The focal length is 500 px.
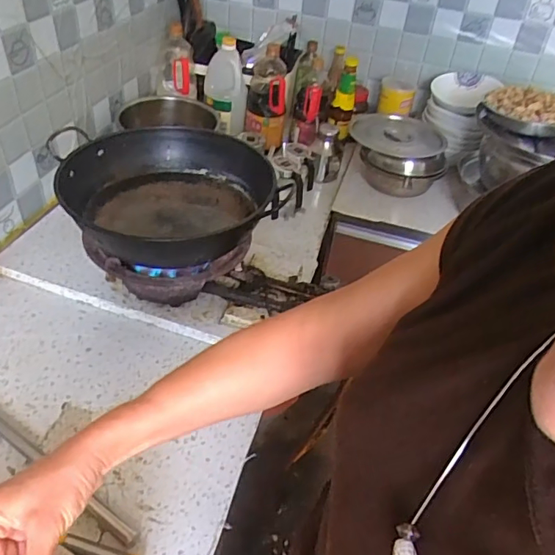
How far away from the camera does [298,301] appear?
3.149 feet

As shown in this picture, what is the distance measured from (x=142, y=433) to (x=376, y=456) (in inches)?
9.07

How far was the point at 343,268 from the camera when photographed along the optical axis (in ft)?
5.001

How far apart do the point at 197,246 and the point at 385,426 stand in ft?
1.687

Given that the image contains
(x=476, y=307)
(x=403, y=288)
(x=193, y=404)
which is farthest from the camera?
(x=193, y=404)

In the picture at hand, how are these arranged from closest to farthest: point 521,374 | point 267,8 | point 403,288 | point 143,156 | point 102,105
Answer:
point 521,374 < point 403,288 < point 143,156 < point 102,105 < point 267,8

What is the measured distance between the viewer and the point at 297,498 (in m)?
1.448

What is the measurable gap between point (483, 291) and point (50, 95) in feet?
3.265

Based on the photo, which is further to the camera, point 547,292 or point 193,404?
point 193,404

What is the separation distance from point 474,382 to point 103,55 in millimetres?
1177

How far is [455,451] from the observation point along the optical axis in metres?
0.256

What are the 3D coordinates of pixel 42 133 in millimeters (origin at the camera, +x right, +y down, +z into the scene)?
(-477, -291, 1018)

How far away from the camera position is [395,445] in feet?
0.973

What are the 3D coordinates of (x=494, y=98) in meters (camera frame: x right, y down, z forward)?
(0.466, -0.385, 1.078)

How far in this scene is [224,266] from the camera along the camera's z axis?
86.9 centimetres

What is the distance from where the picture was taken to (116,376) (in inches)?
32.89

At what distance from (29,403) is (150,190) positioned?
43.2 cm

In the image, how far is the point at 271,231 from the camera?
45.99 inches

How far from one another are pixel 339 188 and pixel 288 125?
8.80 inches

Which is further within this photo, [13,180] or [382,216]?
[382,216]

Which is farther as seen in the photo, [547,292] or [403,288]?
[403,288]

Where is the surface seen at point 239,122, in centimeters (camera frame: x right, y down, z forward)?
(-10.1, -41.6, 134.5)

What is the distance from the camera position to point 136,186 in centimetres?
97.3
